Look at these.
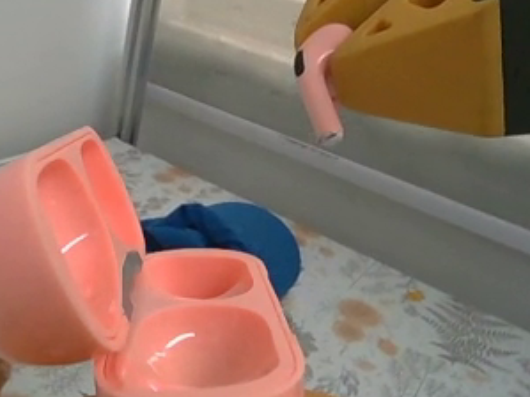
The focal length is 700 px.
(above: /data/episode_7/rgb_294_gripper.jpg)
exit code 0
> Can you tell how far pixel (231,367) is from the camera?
Roughly 2.9in from the viewpoint.
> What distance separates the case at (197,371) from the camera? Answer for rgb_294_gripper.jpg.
Looks like 2.8in.
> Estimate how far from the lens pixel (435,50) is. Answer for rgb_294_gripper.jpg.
That's 6.2in.
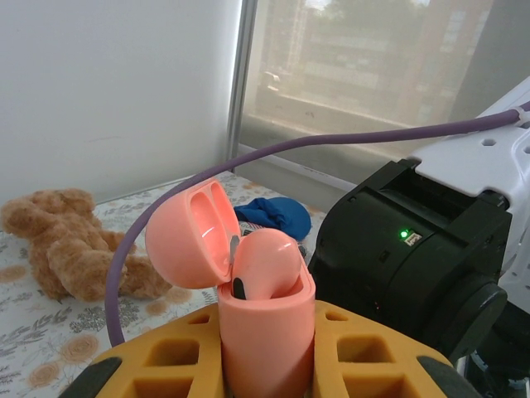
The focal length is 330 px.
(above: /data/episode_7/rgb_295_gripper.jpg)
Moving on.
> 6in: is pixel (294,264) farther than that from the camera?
no
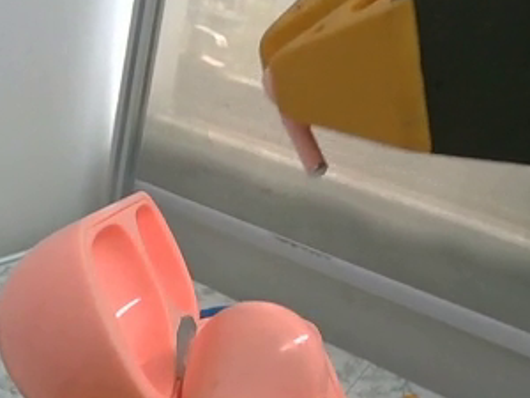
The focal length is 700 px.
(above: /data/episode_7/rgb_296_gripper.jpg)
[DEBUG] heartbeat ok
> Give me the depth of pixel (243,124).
38.1in from the camera.
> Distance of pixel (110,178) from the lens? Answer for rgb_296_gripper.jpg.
The camera is 39.5in from pixel (110,178).
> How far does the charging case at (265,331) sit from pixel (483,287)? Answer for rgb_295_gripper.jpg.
Best guess: 4.6in.
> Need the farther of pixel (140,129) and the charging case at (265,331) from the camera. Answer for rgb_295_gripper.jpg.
Farther: pixel (140,129)
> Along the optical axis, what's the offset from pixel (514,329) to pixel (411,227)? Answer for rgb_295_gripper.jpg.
Just about -9.9in.
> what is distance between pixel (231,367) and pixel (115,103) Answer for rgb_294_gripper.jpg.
About 39.2in apart.
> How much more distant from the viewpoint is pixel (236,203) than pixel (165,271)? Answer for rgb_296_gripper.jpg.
About 35.4in further away.
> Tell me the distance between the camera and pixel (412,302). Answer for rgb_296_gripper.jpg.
Maybe 34.7in.
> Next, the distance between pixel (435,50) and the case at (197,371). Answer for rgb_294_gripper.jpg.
That's roughly 4.3in.
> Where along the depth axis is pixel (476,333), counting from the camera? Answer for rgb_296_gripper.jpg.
Looks like 33.4in.
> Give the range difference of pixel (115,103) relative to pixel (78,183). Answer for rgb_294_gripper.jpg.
Around 37.3in deeper.
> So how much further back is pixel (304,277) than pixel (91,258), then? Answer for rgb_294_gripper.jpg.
That's about 26.8in.
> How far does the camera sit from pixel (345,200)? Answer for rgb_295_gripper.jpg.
Around 7.1in.
